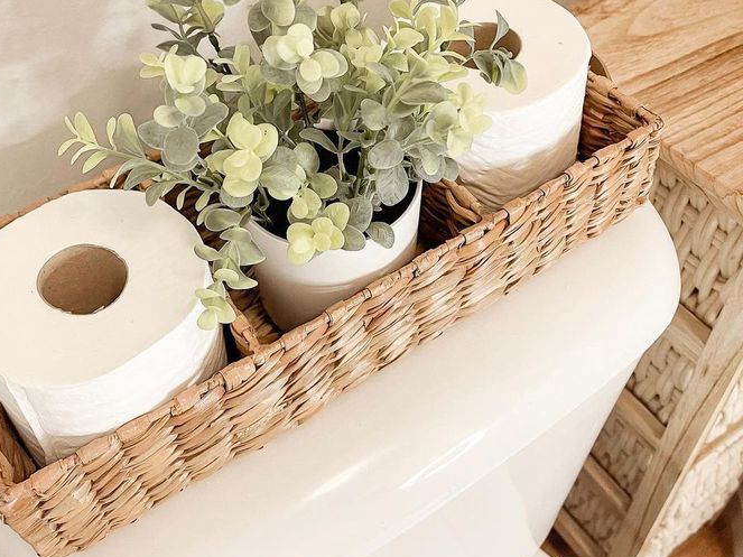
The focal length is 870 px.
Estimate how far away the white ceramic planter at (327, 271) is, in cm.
49.6
